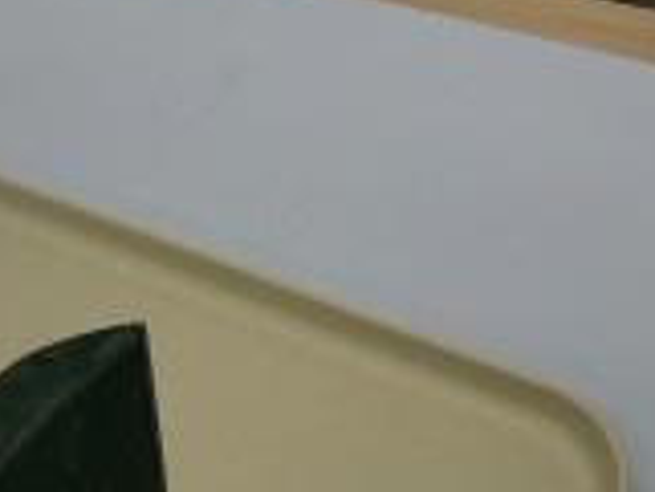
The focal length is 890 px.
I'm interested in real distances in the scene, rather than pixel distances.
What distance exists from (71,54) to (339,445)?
28.3 centimetres

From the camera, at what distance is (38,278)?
0.327 m

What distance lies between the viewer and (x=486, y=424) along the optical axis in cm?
24.9

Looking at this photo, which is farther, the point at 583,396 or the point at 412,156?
the point at 412,156

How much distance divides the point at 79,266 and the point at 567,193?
0.178 metres

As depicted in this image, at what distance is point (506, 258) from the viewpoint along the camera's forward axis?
12.08 inches

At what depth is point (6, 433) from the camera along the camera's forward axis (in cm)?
7.3

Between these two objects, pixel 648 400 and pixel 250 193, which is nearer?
pixel 648 400

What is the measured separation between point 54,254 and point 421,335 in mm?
143

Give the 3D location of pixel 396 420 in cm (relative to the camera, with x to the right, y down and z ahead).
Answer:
(2.1, 5.1, 25.5)

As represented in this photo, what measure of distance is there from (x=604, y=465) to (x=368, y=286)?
4.25 inches

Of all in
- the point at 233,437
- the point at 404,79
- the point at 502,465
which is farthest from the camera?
the point at 404,79

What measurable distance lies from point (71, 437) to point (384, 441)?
181 millimetres

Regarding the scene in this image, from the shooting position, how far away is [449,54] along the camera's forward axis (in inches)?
16.68

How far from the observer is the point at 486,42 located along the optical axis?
43.0cm

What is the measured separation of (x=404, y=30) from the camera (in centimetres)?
44.7

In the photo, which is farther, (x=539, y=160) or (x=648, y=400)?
(x=539, y=160)

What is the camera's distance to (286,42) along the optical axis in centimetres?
44.9

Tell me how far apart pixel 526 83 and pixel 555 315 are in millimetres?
149

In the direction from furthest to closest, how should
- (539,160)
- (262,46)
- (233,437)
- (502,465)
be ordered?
(262,46), (539,160), (233,437), (502,465)

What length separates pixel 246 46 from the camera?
0.450 metres

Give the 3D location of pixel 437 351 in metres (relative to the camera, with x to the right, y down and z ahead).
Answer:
(0.033, 0.032, 0.263)

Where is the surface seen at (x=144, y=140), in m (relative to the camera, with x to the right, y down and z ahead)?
(-0.074, -0.044, 0.393)
